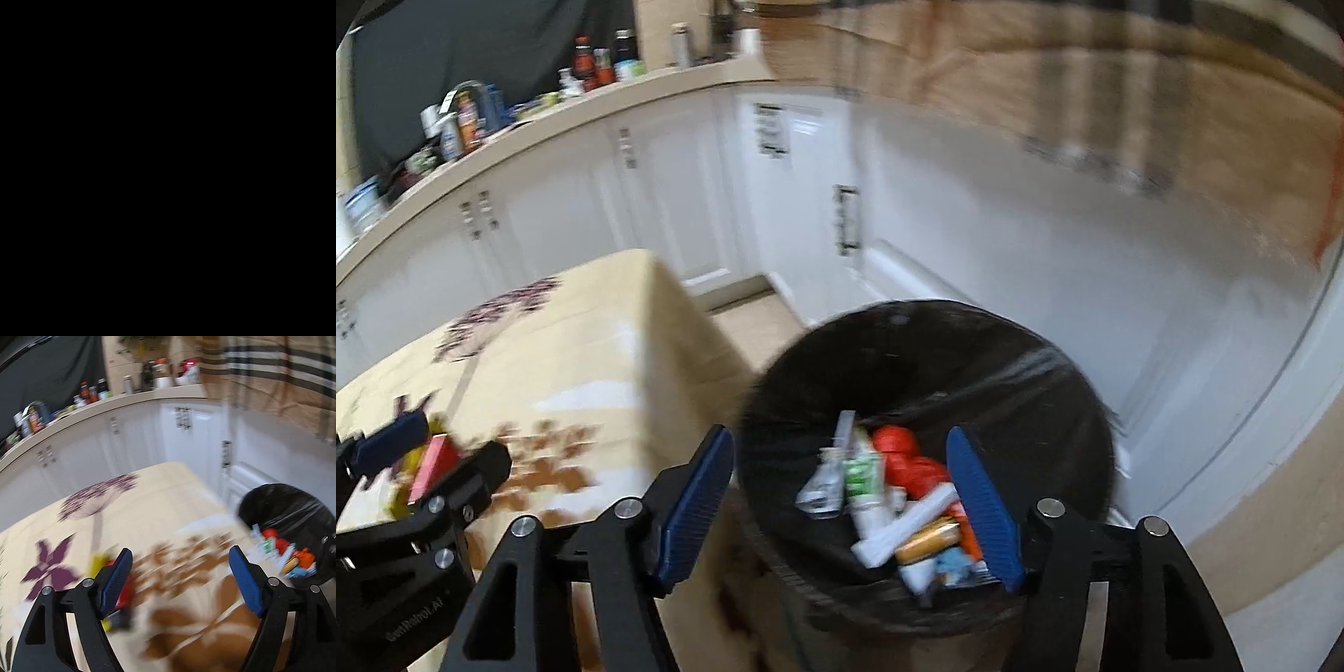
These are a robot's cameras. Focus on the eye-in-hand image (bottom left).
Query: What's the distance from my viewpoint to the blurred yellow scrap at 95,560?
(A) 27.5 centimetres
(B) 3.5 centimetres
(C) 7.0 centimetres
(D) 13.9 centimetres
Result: D
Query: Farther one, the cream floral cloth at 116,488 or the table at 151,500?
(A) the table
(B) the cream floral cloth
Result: B
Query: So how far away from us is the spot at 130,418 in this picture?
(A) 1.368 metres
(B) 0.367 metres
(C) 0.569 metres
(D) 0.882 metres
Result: D
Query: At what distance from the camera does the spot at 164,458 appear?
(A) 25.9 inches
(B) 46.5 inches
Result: B
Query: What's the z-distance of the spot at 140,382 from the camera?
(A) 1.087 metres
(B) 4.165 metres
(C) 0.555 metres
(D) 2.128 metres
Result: A
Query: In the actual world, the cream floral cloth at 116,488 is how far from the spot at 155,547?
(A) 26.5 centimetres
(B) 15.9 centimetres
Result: B
